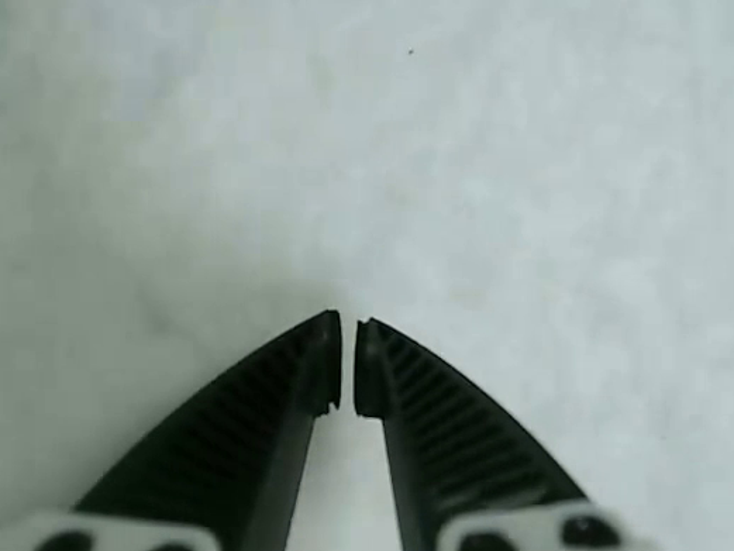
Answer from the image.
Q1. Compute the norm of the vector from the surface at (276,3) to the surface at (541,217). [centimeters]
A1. around 7.4cm

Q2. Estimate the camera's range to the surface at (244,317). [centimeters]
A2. around 13.3cm

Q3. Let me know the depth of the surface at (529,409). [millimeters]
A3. around 138mm

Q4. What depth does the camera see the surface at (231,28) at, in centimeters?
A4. around 13.5cm

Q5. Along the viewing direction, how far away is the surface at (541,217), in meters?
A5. around 0.139m

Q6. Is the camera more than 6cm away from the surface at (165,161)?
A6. yes

